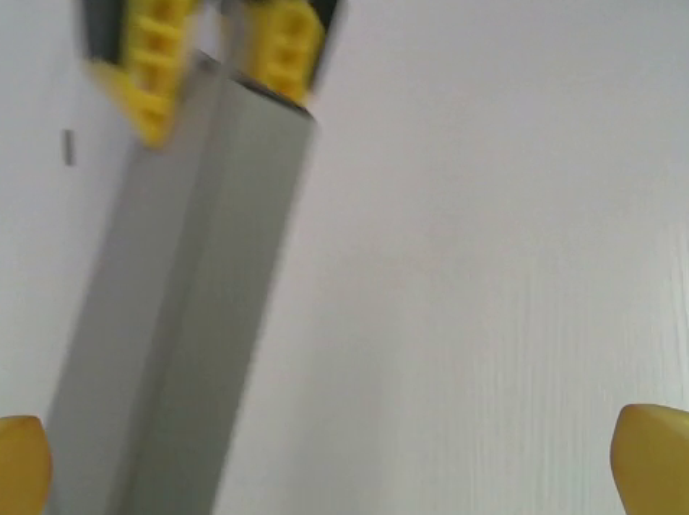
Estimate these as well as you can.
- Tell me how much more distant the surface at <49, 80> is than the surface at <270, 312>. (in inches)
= 4.6
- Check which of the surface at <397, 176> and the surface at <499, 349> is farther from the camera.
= surface at <397, 176>
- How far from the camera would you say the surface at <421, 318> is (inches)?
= 12.3
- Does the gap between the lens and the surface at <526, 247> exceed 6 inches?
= Yes.
